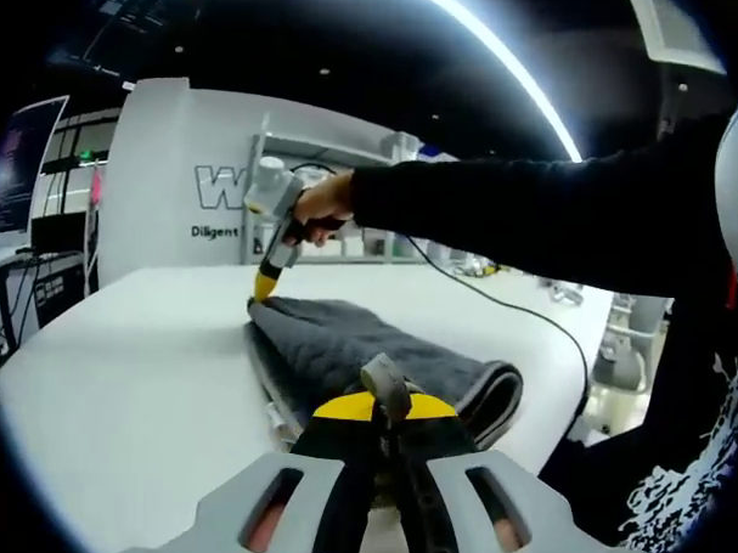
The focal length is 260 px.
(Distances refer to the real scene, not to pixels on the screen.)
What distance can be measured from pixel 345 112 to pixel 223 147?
1.634 m

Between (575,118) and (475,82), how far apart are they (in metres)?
1.746

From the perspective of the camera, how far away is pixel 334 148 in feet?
7.623

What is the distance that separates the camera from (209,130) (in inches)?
80.62

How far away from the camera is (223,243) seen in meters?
2.390

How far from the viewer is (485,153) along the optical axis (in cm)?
394.0

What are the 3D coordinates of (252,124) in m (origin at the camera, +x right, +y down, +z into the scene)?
(-1.331, -1.698, 2.313)

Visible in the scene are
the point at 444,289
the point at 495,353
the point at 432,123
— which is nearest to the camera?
the point at 495,353

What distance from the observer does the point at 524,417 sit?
0.543 feet

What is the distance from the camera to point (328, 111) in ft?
9.163

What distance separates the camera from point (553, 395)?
0.189 m

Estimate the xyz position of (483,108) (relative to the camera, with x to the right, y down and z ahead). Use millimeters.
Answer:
(1488, -2242, 2646)

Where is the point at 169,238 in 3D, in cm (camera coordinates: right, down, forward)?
(-203.0, -38.1, 201.7)

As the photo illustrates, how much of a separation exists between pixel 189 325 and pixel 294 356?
23.3 cm

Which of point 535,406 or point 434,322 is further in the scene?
point 434,322

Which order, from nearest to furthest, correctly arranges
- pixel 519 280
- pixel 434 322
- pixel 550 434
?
pixel 550 434, pixel 434 322, pixel 519 280

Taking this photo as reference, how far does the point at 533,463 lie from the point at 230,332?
0.373m

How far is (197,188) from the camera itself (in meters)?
2.124

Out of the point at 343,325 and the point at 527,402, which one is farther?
the point at 343,325

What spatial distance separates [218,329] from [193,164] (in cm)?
266.2

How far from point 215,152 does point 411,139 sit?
2.296m

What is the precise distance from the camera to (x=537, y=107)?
2313 mm

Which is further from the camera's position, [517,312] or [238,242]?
[238,242]
